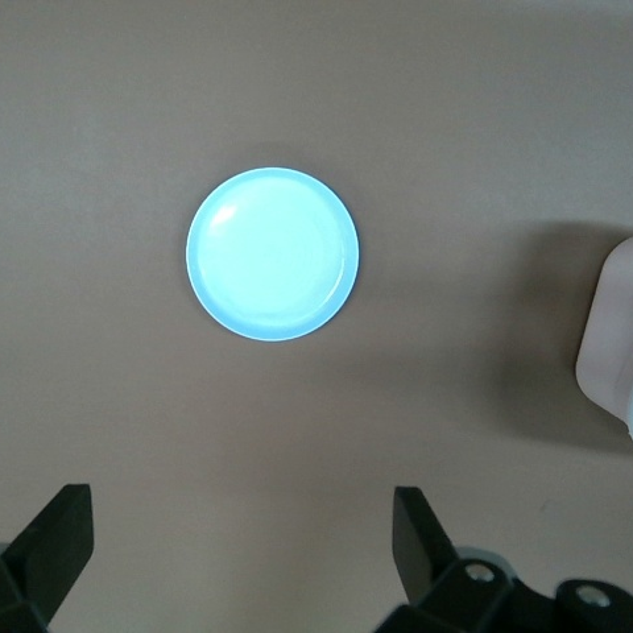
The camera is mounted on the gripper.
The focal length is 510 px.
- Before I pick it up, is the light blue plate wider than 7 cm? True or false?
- true
